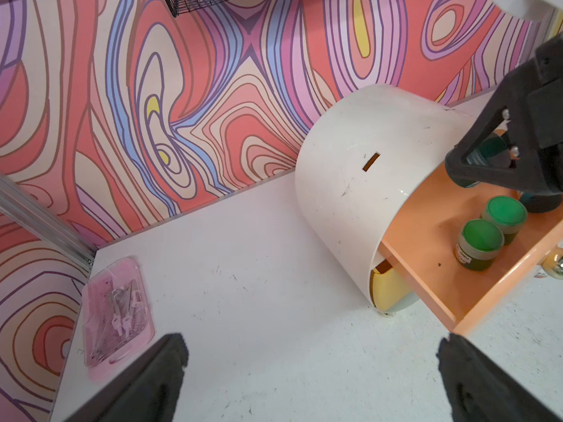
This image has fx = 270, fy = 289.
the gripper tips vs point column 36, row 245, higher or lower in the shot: Lower
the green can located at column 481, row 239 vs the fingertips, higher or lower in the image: Higher
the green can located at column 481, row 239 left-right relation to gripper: Right
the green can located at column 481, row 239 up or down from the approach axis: Down
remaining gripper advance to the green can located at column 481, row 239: 0.136 m
